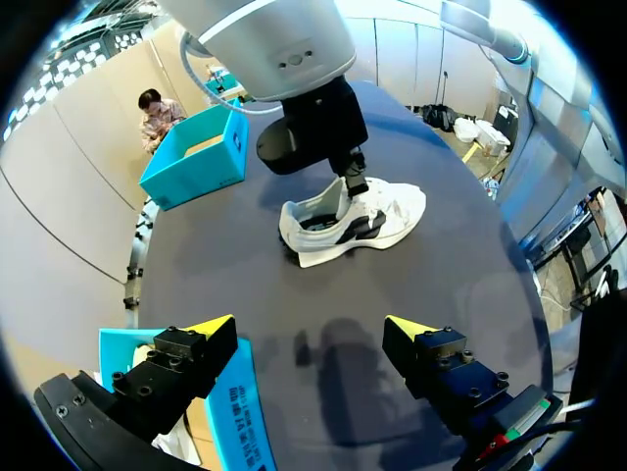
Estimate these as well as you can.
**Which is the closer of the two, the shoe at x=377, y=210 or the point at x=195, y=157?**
The shoe at x=377, y=210

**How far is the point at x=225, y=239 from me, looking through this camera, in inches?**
17.4in

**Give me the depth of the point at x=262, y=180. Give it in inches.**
20.6in

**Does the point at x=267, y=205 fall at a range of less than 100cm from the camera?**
Yes

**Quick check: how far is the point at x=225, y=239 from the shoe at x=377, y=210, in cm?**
32.8cm

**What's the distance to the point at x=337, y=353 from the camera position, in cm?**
29.5cm

